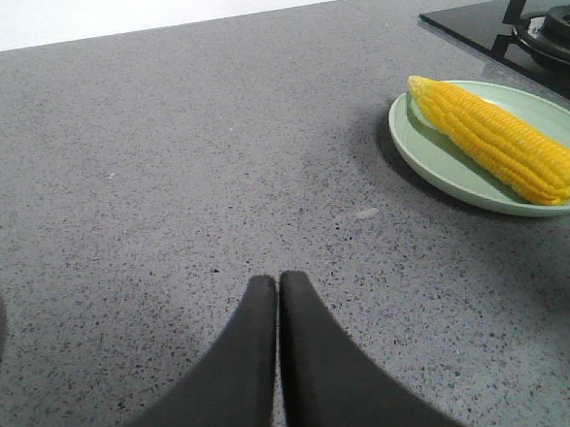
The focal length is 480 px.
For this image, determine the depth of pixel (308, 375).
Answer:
7.6 cm
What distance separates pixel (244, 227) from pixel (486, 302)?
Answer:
17.4 cm
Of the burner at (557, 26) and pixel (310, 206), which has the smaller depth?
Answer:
Pixel (310, 206)
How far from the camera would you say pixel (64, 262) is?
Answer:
32.3 cm
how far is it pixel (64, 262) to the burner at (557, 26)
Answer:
65.4 cm
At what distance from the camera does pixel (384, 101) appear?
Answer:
51.2 cm
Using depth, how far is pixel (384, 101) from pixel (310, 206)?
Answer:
19.3 cm
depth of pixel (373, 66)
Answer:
57.1 cm
